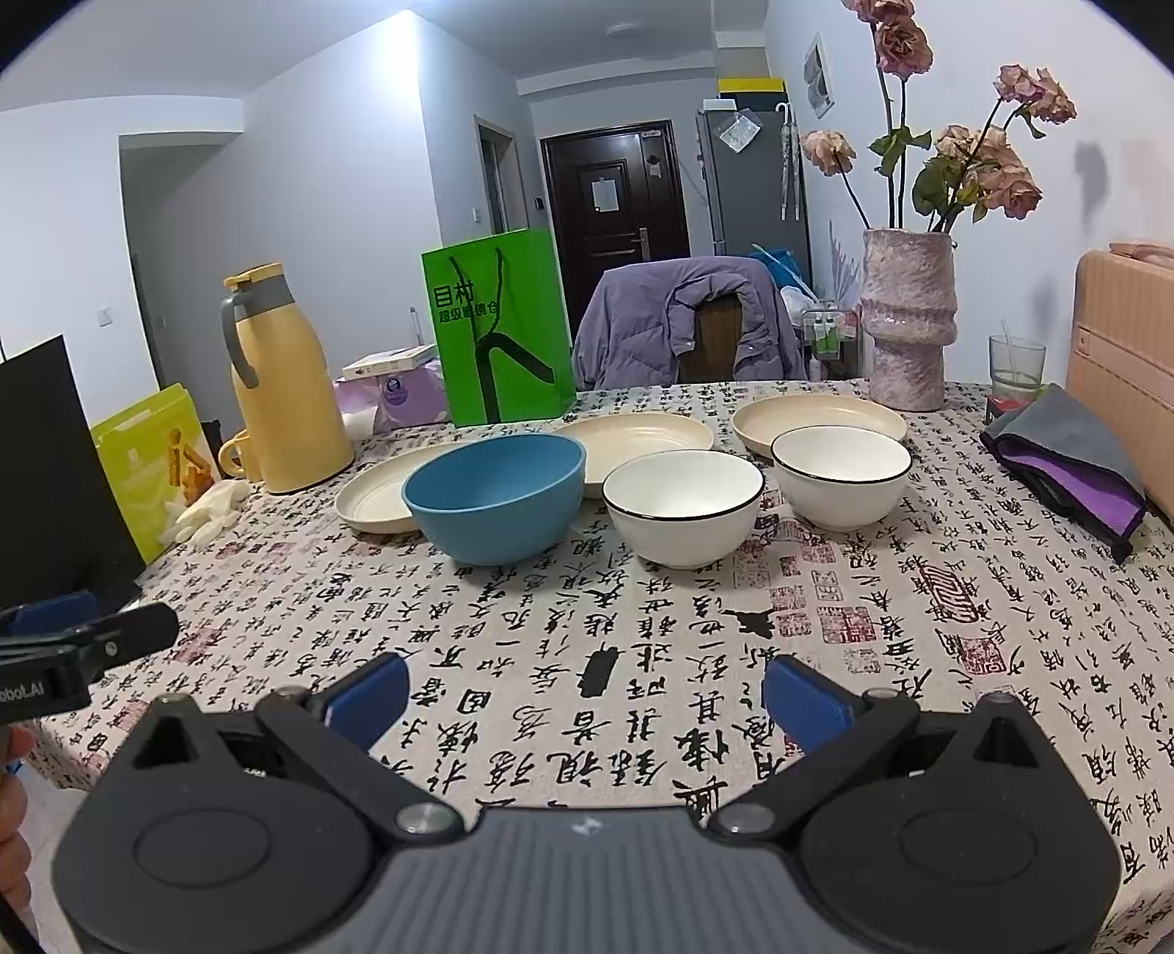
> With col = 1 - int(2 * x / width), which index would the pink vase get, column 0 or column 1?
Column 0.
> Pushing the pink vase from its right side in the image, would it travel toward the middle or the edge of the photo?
The middle.
